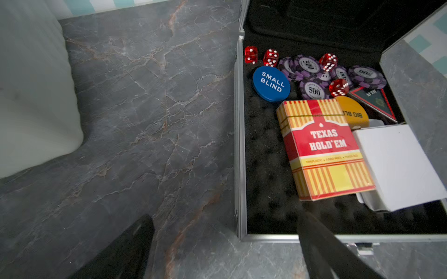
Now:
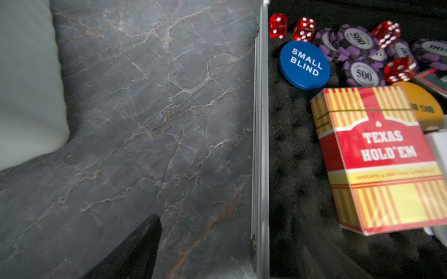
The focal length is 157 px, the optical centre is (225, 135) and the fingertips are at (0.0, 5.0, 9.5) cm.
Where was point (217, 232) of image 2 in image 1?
[208, 213]
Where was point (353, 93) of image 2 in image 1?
[304, 104]
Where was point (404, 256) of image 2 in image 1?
[344, 218]
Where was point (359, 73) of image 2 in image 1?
[310, 90]
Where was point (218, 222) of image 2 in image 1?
[209, 205]
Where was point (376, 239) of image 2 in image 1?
[325, 208]
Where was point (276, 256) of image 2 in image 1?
[253, 223]
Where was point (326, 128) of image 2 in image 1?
[286, 129]
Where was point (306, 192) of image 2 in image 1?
[275, 178]
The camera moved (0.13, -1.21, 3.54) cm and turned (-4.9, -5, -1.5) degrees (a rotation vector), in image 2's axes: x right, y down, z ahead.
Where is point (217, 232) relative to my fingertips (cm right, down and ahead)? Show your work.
Match in image 1: (208, 213)
Lens distortion: small
Without the rotation = (208, 213) rotated by (4.9, 5, 1.5) degrees = (220, 196)
Disparity in y = 196 − 232 = -36 px
Pixels from centre = 196 − 135 = 61 px
Depth = (focal length × move down − pixels from centre × move ahead) ÷ disparity = (157 × (-1.21) − 61 × 3.54) ÷ (-36) = (-189.97 − 215.94) ÷ (-36) = -405.91 ÷ (-36) = 11.3 cm
Right of the camera ≈ -0.6 cm
Down from the camera ≈ 6.6 cm
Offset = (right, down, depth) − fingertips = (-0.6, 6.6, 11.3) − (0.0, 5.0, 9.5) = (-0.6, 1.6, 1.8) cm
Between the fingers? no
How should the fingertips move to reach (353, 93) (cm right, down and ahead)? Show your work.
Match in image 1: (304, 104)
Lens distortion: small
Without the rotation = (304, 104) rotated by (4.9, 5, 1.5) degrees = (325, 90)
Disparity in x = 325 − 353 = -28 px
Pixels from centre = 325 − 225 = 100 px
Depth = (focal length × move right − pixels from centre × move ahead) ÷ disparity = (157 × 0.13 − 100 × 3.54) ÷ (-28) = (20.41 − 354) ÷ (-28) = -333.59 ÷ (-28) = 11.9 cm
Right of the camera ≈ 9.8 cm
Down from the camera ≈ -3.0 cm
Offset = (right, down, depth) − fingertips = (9.8, -3.0, 11.9) − (0.0, 5.0, 9.5) = (9.8, -8.0, 2.4) cm
Between the fingers? no
